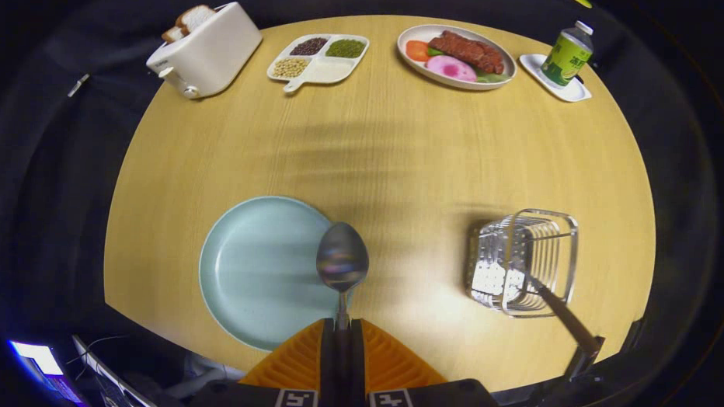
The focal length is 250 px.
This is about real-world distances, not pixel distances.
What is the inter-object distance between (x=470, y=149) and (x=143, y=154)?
0.64 m

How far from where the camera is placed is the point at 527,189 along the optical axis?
0.937 ft

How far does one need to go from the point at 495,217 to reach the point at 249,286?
326 mm

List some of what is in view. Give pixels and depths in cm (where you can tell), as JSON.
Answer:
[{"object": "worktop", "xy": [388, 144], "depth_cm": 33.0}, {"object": "fork", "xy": [565, 316]}, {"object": "plate", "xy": [255, 273], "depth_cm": 29.4}, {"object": "wire cutlery holder", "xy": [523, 261]}, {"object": "spoon", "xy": [342, 257], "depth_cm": 15.4}]

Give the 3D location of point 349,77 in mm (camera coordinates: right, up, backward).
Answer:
(-18, 245, -381)

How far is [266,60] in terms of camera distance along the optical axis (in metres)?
0.43

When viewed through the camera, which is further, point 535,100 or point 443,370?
point 535,100

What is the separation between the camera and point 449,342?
247mm

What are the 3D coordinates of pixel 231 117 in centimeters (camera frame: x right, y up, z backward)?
(-22.8, 18.1, -38.8)

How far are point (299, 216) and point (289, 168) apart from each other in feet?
0.28

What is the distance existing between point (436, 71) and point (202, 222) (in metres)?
0.46

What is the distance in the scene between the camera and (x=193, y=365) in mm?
965

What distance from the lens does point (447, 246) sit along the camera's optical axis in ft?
0.92

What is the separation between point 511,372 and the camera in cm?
21.7

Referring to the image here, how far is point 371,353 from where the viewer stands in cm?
9.6

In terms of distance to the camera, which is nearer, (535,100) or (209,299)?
(209,299)

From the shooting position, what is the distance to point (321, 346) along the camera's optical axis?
0.10 metres
